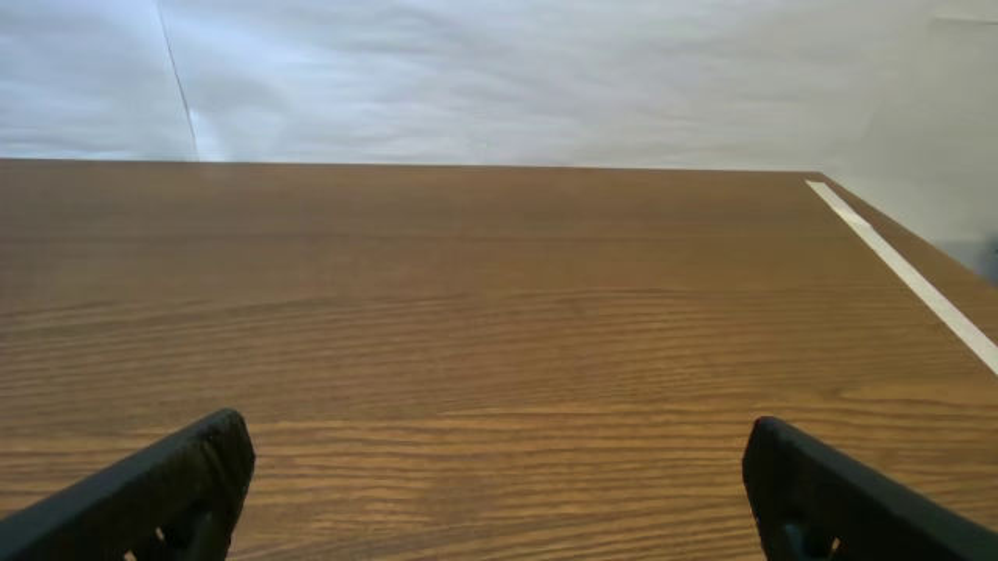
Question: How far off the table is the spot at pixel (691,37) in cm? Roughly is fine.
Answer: 16 centimetres

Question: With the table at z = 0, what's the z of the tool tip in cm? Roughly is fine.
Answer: 17 centimetres

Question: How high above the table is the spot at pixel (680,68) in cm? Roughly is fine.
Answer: 12 centimetres

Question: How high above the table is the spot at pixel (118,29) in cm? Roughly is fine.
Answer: 13 centimetres

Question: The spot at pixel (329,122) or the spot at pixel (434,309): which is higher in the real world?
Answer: The spot at pixel (329,122)

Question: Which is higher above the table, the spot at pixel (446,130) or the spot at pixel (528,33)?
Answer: The spot at pixel (528,33)

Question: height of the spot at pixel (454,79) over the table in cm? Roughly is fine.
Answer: 10 centimetres

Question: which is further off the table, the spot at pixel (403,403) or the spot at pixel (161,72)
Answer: The spot at pixel (161,72)

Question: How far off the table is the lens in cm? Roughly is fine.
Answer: 25 centimetres

